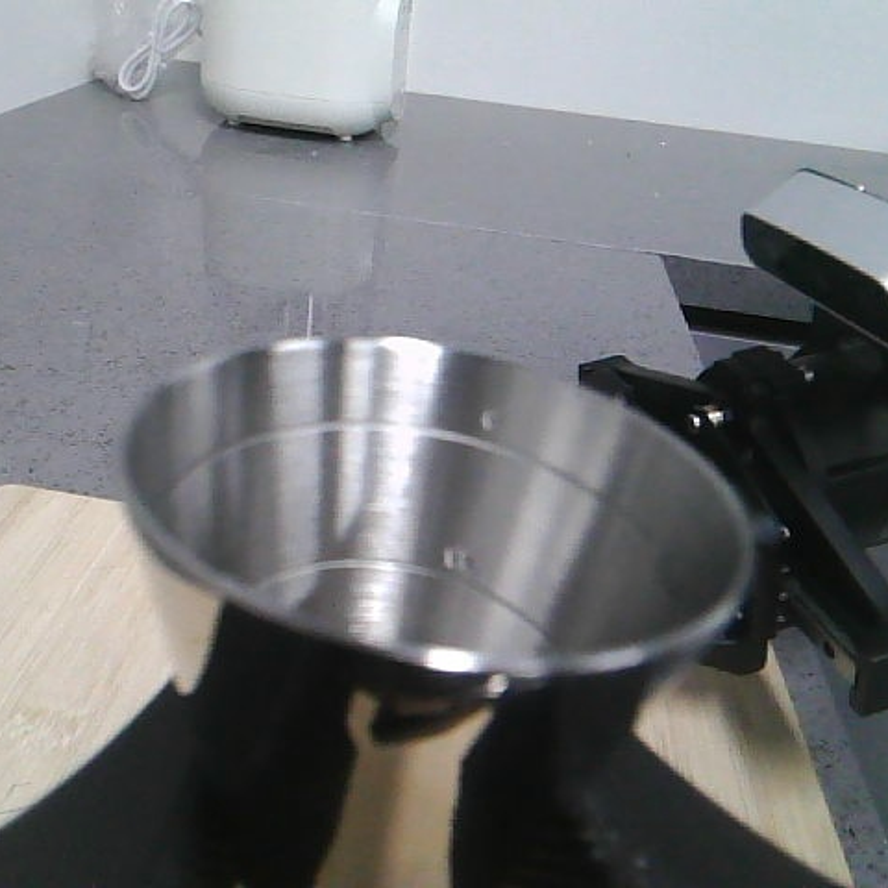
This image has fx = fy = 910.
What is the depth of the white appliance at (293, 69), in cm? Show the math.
Physical size ≈ 20.5 cm
Edge pixels: (202, 69), (404, 69)
Apparent size = 404 − 202 = 202 px
Distance from the camera = focal length × physical size ÷ apparent size = 910 × 20.5 ÷ 202 = 92.4 cm
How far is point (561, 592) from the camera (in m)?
0.10
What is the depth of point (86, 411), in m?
0.42
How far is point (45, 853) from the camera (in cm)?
6.3
